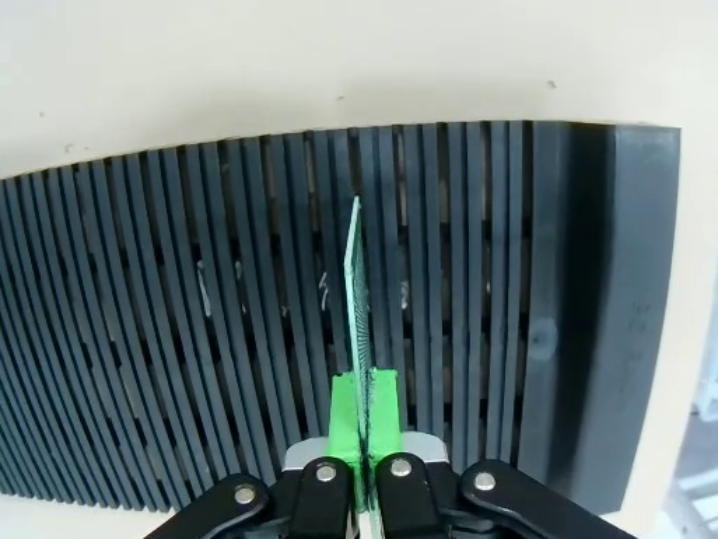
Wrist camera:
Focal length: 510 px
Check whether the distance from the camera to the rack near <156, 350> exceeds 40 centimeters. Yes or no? No
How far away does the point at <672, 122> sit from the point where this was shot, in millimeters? 193 millimeters
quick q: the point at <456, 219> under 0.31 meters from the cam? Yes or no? Yes
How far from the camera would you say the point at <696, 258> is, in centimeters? 21.4 centimeters
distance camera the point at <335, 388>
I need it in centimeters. 13.7 centimeters
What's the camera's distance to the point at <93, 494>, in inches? 9.2 inches
